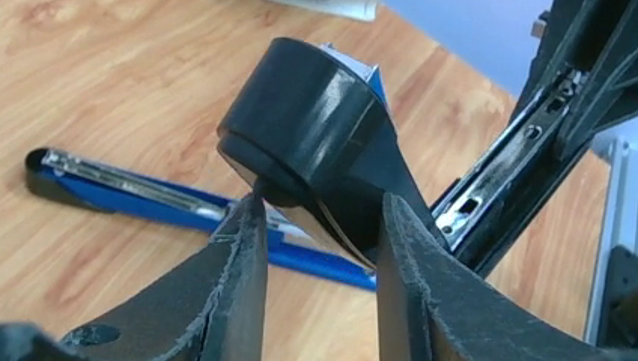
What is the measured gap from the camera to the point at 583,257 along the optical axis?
0.656m

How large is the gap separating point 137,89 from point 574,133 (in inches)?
14.90

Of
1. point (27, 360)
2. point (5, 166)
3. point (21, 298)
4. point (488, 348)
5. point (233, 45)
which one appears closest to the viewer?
point (27, 360)

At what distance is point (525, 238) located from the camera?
2.105 feet

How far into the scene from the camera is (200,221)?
471 millimetres

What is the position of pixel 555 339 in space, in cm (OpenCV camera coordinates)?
(2.7, 1.8, 7.5)

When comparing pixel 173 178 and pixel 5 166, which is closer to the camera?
pixel 5 166

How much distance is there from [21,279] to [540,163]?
12.52 inches

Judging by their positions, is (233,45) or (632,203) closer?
(233,45)

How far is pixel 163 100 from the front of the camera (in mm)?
551

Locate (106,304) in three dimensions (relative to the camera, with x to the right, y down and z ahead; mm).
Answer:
(-137, 79, 426)

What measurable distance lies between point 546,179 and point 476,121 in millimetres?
462

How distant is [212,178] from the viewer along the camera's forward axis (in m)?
0.524

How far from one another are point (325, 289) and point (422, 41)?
400mm

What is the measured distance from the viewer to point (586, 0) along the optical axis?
0.294 meters

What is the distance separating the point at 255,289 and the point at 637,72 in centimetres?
26.2

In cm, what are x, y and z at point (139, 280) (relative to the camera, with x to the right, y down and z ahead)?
(-12.1, 6.7, 44.5)

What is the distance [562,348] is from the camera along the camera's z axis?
7.1 centimetres

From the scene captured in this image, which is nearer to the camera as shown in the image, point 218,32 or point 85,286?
point 85,286

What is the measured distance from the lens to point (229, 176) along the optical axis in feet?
1.748

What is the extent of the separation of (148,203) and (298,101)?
14.18 inches

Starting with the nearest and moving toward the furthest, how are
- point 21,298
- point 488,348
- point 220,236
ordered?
point 488,348
point 220,236
point 21,298

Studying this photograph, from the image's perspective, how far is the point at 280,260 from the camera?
0.497 m
